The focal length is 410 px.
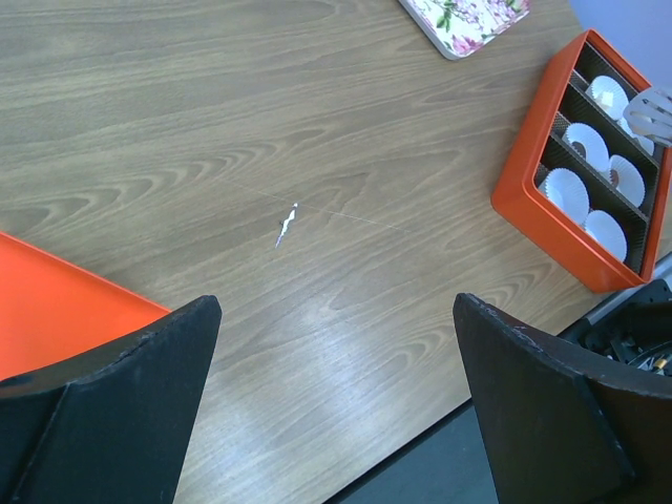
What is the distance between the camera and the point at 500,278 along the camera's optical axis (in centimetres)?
46.1

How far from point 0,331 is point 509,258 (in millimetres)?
473

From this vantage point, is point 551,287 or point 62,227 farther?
point 551,287

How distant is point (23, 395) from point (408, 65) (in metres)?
0.513

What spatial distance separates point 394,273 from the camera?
40.8 centimetres

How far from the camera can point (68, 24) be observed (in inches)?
13.63

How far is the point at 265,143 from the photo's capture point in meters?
0.389

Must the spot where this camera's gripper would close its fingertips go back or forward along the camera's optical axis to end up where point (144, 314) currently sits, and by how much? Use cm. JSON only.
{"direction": "forward", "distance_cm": 15.9}

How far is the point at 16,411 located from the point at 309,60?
0.442m

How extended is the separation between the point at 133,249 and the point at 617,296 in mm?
567

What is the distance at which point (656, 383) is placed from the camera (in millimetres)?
67

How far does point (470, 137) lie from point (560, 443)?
473 millimetres

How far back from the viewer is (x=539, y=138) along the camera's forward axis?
0.470 metres

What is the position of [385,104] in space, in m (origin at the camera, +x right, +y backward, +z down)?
(0.052, -0.460, -0.169)

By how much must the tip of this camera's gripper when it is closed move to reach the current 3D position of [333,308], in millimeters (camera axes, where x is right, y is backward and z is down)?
(-4, -225, 30)

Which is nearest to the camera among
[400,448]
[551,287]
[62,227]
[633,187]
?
[62,227]

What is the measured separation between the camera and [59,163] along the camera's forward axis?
316mm

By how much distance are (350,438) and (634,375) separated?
0.310 meters

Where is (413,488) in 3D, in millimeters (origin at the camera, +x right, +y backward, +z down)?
(65, -359, 206)

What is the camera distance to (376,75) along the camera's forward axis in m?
0.466

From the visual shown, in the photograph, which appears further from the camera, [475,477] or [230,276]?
[475,477]

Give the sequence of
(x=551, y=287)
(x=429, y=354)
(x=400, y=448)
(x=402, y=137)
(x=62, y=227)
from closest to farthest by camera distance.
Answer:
1. (x=62, y=227)
2. (x=400, y=448)
3. (x=429, y=354)
4. (x=402, y=137)
5. (x=551, y=287)

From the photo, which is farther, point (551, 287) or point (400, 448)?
point (551, 287)

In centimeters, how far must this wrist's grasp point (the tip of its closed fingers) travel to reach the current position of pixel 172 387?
6.1

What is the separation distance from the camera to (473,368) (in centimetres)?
13.0

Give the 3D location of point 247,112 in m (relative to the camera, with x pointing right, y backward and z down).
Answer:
(-0.088, -0.390, -0.136)

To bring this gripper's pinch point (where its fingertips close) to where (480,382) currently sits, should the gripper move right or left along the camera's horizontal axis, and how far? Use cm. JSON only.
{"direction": "right", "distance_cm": 4.4}
